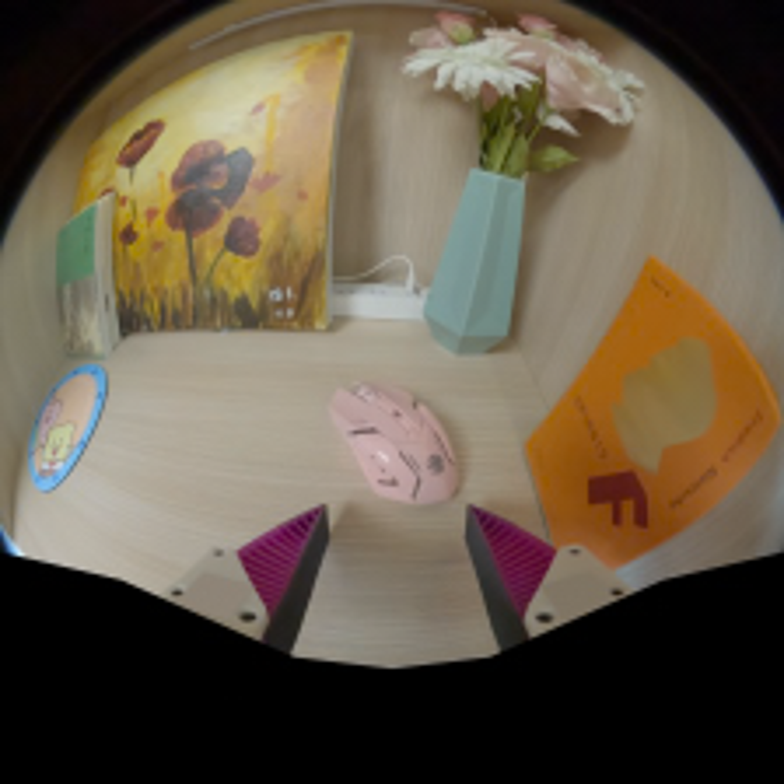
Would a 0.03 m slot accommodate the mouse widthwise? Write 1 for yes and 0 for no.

0

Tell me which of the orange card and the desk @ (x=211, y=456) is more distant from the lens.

the desk

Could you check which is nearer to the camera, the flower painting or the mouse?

the mouse

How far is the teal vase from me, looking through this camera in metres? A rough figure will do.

0.24 m

